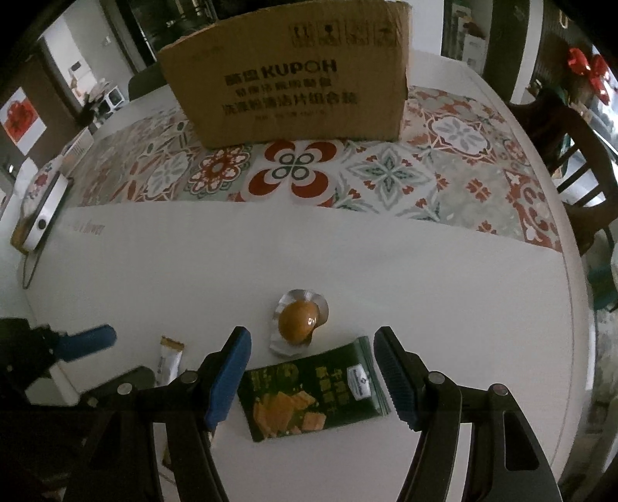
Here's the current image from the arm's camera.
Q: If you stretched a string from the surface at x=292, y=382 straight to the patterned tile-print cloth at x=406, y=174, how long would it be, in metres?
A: 0.190m
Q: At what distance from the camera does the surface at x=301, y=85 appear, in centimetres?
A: 16.4cm
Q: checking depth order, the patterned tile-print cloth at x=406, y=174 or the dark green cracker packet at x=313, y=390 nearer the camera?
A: the dark green cracker packet
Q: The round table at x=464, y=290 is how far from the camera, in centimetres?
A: 14.4cm
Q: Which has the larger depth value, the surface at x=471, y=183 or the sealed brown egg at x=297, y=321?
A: the surface at x=471, y=183
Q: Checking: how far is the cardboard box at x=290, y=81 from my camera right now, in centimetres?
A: 16.1cm
